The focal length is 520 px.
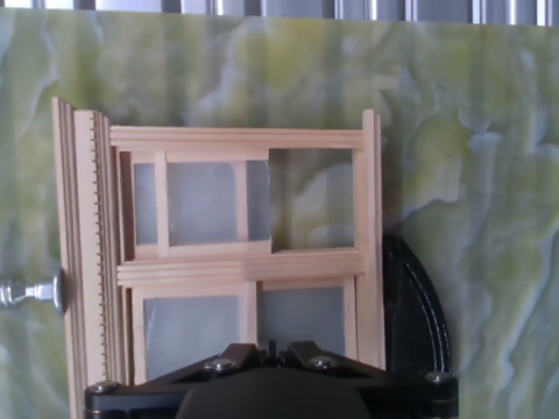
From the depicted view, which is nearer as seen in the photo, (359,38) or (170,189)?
(170,189)

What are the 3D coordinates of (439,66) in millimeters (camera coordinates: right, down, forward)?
(85, -76, 280)

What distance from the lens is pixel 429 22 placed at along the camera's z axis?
27.7 cm

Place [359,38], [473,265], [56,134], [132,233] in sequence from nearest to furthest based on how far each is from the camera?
[56,134], [132,233], [359,38], [473,265]

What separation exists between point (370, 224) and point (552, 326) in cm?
14.1

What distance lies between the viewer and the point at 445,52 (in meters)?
0.280

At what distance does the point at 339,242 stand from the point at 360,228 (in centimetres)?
2.3

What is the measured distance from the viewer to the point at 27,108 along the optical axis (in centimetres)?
24.6

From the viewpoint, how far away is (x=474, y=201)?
0.290 meters

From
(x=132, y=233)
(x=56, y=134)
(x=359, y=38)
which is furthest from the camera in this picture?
(x=359, y=38)

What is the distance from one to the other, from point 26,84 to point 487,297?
0.262 m

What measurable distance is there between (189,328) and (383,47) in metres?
0.175

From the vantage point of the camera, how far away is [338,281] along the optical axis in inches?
10.20

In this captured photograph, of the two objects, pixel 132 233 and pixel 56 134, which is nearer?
pixel 56 134

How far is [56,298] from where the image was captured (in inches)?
8.91

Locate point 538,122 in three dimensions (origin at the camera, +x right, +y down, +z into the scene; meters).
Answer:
(0.144, -0.048, 0.293)

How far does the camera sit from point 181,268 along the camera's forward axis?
248 millimetres

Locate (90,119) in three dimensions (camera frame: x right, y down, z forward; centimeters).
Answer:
(-8.3, -3.9, 23.0)

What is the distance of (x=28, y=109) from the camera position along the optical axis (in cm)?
24.6

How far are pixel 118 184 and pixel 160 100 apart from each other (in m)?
0.046

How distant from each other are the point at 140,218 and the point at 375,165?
11.4cm

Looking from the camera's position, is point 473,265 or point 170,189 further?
point 473,265

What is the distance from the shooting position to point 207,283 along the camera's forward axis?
25.1cm
